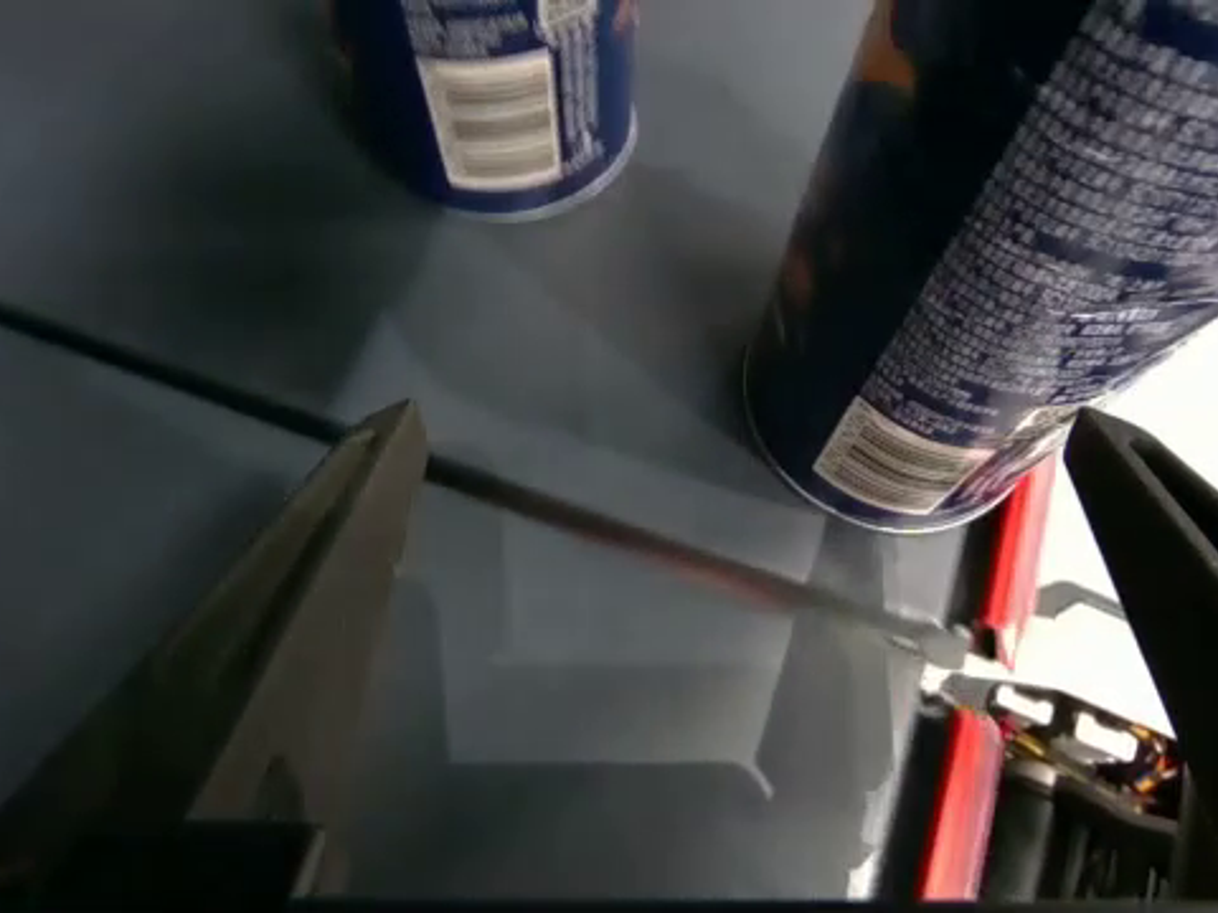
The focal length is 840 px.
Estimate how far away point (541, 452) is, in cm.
17.9
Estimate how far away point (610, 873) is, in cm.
14.9
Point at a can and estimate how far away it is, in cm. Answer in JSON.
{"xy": [491, 79], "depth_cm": 16.0}
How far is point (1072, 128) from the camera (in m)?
0.085
